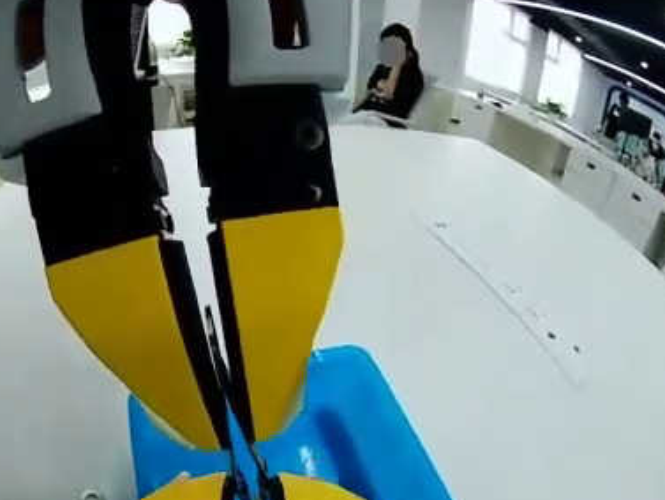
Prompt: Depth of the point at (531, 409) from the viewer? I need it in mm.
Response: approx. 239 mm

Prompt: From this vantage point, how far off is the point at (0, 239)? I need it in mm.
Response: approx. 308 mm

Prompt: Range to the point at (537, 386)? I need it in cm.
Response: approx. 26.0 cm

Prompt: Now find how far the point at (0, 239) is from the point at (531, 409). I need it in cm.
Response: approx. 55.9 cm

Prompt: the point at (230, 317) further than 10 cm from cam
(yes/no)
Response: no

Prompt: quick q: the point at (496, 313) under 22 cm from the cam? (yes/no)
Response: no

